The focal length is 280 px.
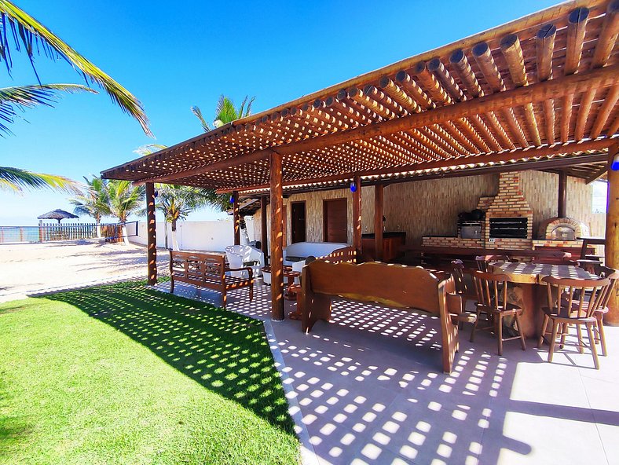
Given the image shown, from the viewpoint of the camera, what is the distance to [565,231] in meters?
6.79

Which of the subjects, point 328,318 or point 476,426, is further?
point 328,318

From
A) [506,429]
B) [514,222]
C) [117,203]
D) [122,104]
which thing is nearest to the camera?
[506,429]

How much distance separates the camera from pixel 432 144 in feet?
15.4

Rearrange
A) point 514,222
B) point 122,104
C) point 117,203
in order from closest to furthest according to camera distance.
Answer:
point 122,104 < point 514,222 < point 117,203

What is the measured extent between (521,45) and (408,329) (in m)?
3.28

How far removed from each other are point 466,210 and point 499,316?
594cm

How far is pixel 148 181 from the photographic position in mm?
7215

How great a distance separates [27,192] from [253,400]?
7522 mm

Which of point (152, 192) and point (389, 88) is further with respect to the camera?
point (152, 192)

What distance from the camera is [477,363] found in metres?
2.92

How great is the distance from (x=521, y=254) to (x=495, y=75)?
5520mm

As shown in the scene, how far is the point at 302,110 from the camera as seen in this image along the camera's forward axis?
312 centimetres

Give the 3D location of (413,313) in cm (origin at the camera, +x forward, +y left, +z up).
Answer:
(462, -169, -131)

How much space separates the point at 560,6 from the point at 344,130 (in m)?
2.42

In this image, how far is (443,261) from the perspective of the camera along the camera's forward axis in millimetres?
8039

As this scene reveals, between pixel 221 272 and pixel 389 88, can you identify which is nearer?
pixel 389 88

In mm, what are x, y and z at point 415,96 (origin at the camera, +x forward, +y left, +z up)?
(2768, -1034, 1324)

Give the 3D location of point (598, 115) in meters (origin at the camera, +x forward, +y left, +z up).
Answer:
(3.34, -3.40, 1.38)

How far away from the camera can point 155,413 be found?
2.17 metres

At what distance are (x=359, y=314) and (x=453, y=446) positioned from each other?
9.15ft

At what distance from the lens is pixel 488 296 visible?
323cm

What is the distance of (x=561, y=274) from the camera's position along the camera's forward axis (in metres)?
3.20
